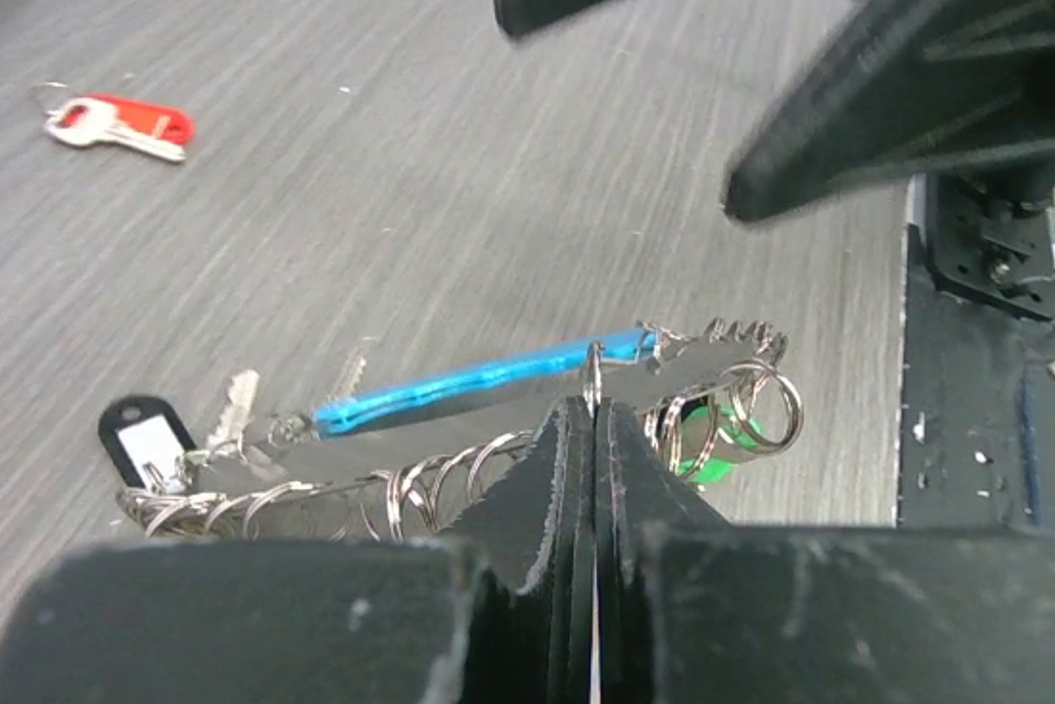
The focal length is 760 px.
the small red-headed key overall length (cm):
5.9
